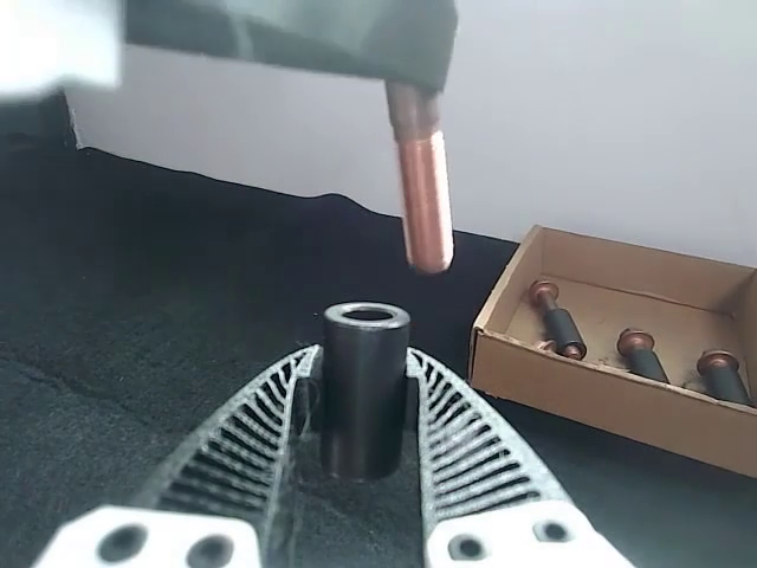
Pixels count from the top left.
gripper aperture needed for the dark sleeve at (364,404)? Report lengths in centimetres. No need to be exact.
2 cm
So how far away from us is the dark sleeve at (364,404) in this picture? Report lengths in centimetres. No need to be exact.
12 cm
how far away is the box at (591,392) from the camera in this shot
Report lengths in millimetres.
265 mm
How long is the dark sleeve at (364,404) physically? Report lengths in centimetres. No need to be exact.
4 cm
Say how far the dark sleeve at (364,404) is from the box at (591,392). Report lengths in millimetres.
185 mm
